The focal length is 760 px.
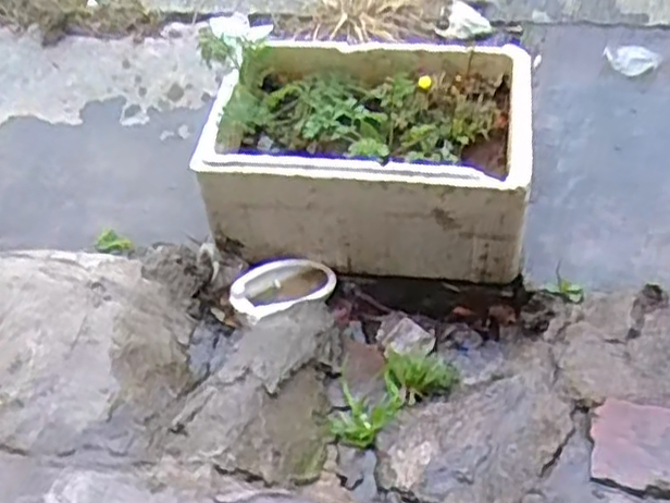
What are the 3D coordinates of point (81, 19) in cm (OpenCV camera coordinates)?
(-39.7, -36.3, 121.0)

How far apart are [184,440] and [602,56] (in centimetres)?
76.4

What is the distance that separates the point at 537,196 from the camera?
986 mm

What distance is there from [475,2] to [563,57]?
0.512 feet

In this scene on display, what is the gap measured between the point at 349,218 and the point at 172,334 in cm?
23.9

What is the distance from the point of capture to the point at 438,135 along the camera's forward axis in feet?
3.010

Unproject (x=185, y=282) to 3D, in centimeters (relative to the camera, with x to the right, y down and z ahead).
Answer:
(-17.8, 3.7, 91.7)

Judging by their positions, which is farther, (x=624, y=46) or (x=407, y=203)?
(x=624, y=46)

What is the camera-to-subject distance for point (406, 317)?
977mm

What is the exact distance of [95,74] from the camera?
3.849ft

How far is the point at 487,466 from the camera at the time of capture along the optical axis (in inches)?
28.47

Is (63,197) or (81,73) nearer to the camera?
(63,197)

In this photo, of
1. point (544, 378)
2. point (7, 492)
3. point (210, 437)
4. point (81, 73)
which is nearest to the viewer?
point (7, 492)

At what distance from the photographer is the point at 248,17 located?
1.210 meters

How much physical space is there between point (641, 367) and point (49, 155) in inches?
32.55

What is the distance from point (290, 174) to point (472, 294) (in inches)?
11.22

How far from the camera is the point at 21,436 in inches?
27.52

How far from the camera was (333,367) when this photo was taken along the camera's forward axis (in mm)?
853

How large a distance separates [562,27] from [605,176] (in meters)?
0.237

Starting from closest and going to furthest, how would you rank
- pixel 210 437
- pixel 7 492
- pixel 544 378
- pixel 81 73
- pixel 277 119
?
pixel 7 492, pixel 210 437, pixel 544 378, pixel 277 119, pixel 81 73

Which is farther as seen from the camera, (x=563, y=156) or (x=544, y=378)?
(x=563, y=156)

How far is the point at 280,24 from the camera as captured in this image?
119.7 cm

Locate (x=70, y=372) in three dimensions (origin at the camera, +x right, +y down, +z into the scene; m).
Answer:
(-0.257, 0.118, 0.751)
